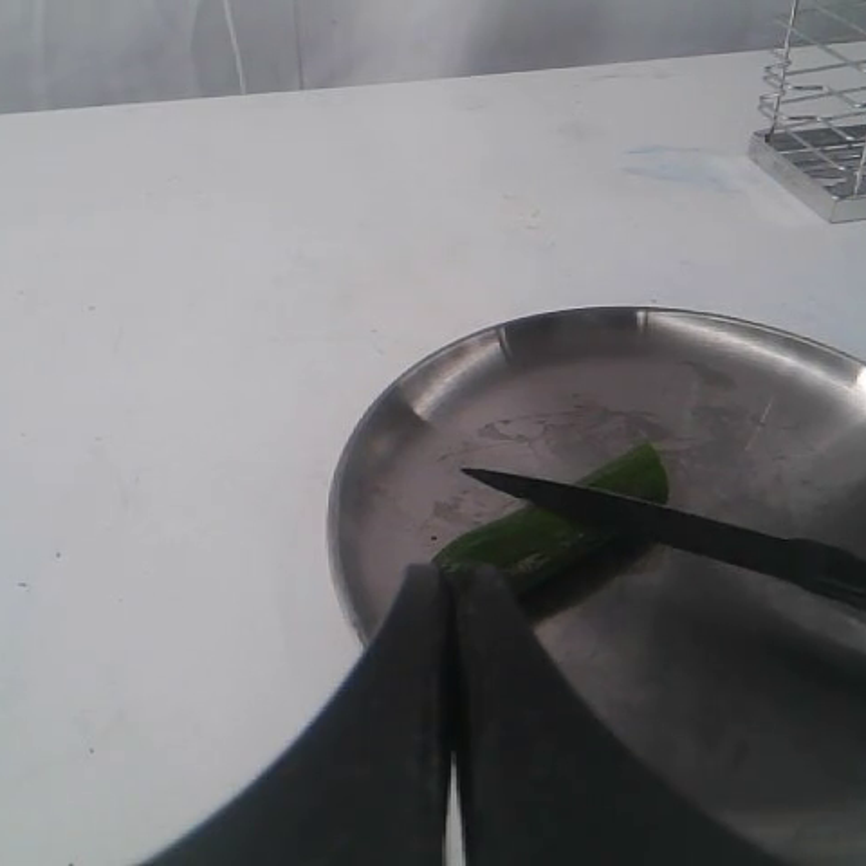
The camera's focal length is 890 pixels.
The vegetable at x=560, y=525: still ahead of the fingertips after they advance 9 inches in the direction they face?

no

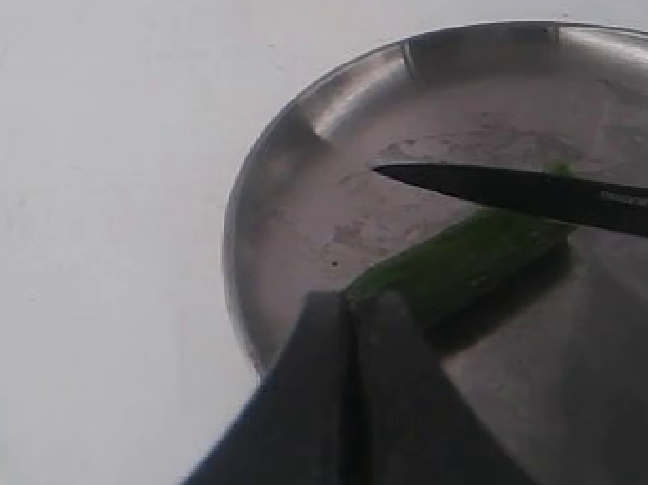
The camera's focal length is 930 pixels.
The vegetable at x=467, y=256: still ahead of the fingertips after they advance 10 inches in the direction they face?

no

